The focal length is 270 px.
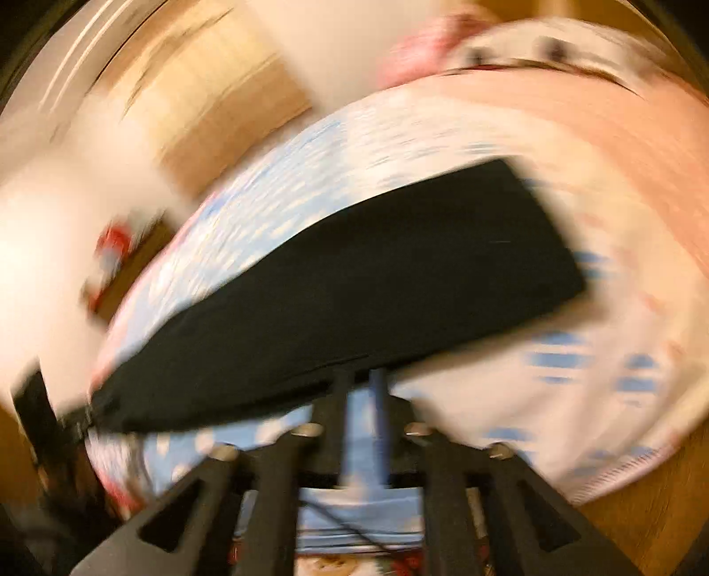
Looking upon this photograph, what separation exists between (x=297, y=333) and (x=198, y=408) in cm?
12.0

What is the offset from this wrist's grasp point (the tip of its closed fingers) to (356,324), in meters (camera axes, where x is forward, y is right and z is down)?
(0.020, -0.002, -0.026)

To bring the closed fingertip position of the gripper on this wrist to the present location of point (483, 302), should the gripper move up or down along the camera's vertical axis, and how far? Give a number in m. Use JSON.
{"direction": "up", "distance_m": 0.038}

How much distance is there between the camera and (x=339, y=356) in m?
0.143

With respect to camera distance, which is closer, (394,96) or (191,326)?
(191,326)

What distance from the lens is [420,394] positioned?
12.5 centimetres

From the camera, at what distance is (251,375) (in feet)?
0.567

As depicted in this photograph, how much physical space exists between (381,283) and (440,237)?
4.4 centimetres

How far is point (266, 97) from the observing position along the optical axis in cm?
163.8

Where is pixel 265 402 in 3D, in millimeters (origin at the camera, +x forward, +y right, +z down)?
(162, -60, 63)

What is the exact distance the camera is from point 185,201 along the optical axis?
7.050ft

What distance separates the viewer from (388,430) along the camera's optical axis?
0.080m

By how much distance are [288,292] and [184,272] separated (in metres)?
0.448

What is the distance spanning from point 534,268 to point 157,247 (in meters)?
2.842

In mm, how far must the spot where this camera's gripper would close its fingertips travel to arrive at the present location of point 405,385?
23

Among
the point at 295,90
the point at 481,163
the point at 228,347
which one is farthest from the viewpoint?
the point at 295,90

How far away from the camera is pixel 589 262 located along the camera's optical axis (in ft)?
0.327

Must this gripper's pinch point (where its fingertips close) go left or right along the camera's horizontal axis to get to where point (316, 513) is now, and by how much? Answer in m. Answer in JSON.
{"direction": "left", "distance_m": 0.024}

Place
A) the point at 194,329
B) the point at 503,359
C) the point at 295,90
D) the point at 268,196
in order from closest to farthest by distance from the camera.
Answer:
the point at 503,359, the point at 194,329, the point at 268,196, the point at 295,90

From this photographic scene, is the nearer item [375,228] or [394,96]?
[375,228]

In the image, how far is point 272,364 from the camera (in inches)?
6.55

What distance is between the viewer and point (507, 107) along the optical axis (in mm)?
232

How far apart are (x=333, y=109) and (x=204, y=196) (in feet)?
4.835

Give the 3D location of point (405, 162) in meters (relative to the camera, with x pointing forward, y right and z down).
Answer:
(0.243, 0.048, -0.142)

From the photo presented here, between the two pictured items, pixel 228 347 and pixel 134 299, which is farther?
pixel 134 299

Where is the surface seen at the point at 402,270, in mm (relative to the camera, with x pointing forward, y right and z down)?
(152, 25, -19)

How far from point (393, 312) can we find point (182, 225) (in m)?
3.034
